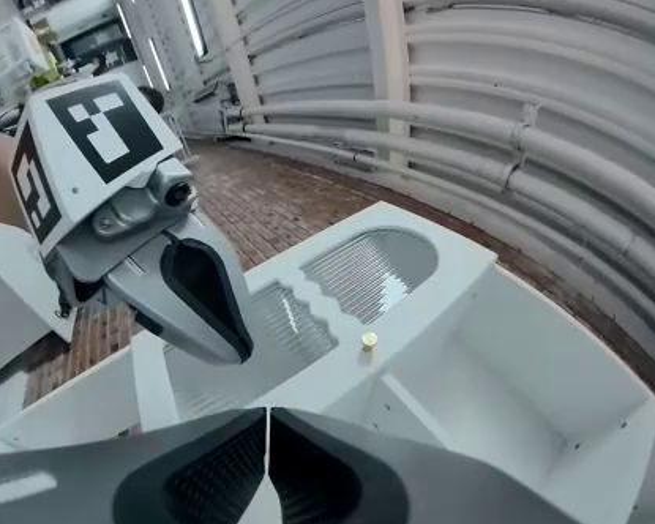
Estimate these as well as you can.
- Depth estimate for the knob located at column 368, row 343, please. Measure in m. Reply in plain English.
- That's 0.295 m.
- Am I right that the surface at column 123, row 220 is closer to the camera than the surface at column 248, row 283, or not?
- yes
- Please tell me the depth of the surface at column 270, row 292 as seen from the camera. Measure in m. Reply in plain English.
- 0.416 m or so.
